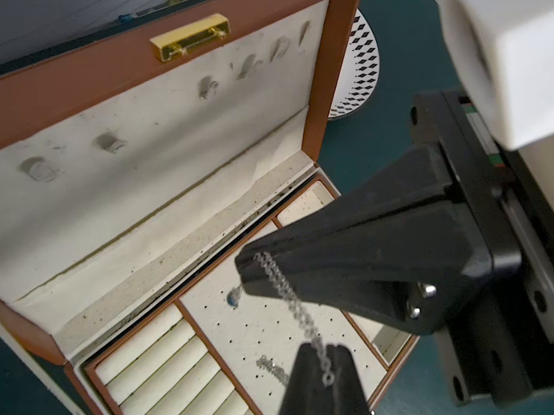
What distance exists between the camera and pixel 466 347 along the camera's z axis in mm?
126

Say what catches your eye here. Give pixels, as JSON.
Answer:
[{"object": "chain", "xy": [297, 315]}]

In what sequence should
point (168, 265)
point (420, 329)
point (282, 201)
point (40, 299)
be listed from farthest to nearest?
point (282, 201)
point (168, 265)
point (40, 299)
point (420, 329)

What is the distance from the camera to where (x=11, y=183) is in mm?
158

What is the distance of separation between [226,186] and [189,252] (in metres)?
0.053

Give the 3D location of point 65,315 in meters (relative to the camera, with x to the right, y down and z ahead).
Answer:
(-0.125, 0.059, 0.250)

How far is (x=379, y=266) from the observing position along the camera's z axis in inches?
4.40

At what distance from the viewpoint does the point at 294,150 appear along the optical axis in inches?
12.90

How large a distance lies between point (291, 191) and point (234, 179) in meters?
0.060

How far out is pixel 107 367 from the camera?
25.8cm

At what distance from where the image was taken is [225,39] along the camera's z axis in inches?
6.06

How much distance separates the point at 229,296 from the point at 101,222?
4.17 inches

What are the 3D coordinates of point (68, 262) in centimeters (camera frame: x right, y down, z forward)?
(-11.1, 2.6, 22.1)

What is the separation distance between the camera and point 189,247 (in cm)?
28.9

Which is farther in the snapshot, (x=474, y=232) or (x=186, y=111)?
(x=186, y=111)

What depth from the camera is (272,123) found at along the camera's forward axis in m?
0.273

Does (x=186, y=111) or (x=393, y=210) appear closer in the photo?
(x=393, y=210)

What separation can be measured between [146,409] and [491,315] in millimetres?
222
